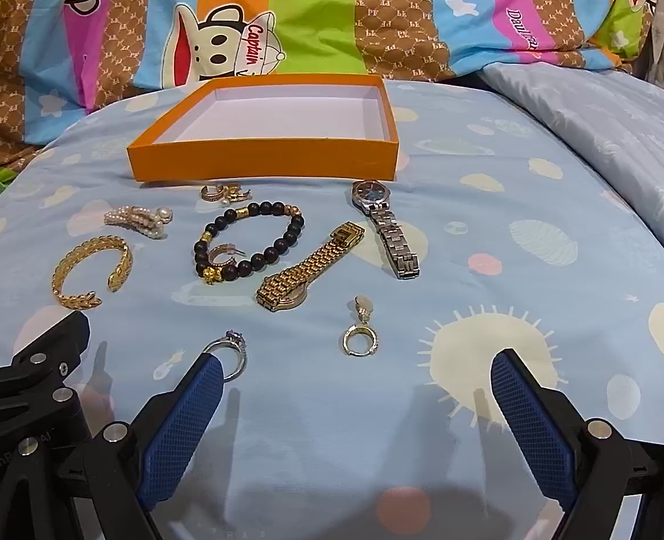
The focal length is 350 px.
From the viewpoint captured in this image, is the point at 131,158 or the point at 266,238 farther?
the point at 131,158

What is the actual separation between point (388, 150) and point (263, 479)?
0.205 meters

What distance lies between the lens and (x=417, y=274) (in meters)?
0.180

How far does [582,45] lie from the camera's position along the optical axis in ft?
1.778

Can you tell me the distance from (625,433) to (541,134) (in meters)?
0.347

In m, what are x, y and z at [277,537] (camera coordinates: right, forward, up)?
(-0.021, 0.097, -0.093)

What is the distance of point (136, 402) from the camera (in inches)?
5.19

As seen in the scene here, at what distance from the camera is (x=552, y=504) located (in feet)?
0.311

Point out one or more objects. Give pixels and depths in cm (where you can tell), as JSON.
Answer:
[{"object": "gold watch", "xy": [308, 267], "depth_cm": 18.4}, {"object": "silver ring", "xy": [230, 351]}, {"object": "empty orange box", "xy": [264, 159], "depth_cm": 23.7}, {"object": "silver watch", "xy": [384, 226], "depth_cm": 20.6}, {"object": "gold cuff bangle", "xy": [89, 271]}, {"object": "pearl bracelet", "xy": [138, 219]}]

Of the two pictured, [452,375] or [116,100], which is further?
[116,100]

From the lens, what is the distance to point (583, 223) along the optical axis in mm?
216

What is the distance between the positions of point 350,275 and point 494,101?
1.303ft

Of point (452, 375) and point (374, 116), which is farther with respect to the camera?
point (374, 116)

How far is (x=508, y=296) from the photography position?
16.9 cm

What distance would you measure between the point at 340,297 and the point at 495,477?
108 mm

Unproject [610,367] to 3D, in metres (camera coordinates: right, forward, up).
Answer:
(0.137, 0.133, -0.050)

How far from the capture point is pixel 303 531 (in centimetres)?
9.9

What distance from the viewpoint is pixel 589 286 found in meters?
0.171
